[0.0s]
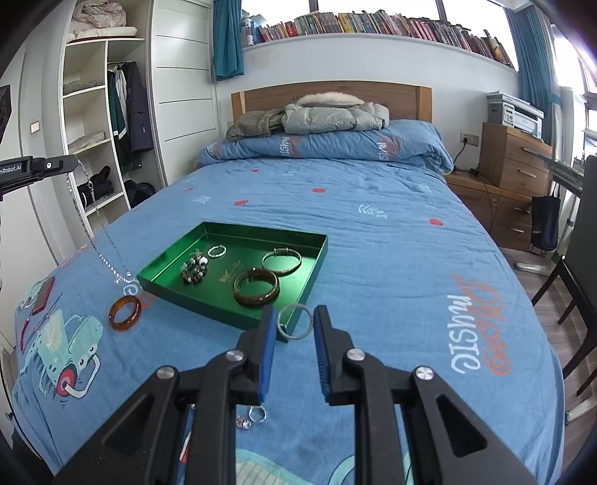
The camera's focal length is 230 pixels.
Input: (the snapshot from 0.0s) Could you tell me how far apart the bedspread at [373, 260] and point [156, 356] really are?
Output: 0.390 meters
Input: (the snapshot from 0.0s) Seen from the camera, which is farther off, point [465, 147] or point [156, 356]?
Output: point [465, 147]
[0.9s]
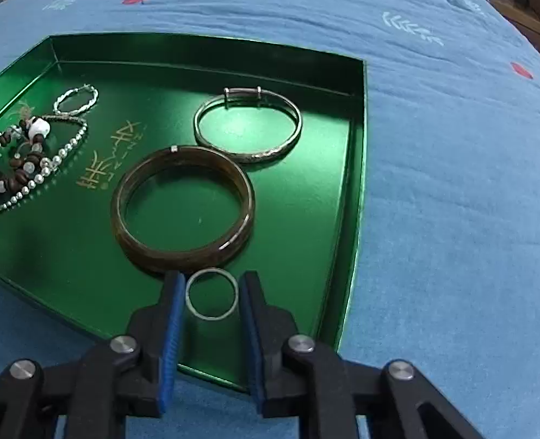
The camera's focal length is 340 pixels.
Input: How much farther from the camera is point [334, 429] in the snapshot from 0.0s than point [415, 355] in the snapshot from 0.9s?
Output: 0.040 meters
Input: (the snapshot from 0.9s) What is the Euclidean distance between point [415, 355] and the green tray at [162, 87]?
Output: 0.244 meters
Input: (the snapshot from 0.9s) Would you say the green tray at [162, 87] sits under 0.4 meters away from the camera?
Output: yes
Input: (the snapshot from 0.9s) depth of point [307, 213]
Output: 0.177 meters
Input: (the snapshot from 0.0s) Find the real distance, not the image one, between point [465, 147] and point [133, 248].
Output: 2.044 meters
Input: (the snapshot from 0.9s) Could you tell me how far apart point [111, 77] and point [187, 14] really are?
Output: 0.161 meters
